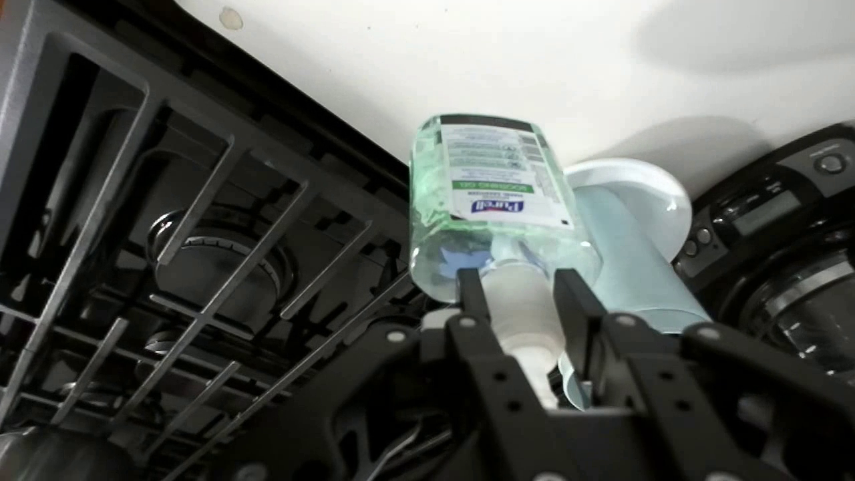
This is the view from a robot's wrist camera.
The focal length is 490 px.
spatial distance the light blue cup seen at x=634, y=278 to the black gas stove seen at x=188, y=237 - 30.7cm
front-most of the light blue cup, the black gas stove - The light blue cup
